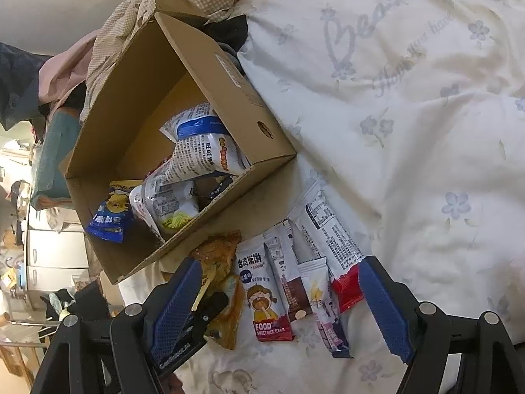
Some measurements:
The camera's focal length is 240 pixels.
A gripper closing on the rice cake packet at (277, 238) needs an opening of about 0.9 inches.
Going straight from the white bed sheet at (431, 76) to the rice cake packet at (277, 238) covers 7.7 inches.
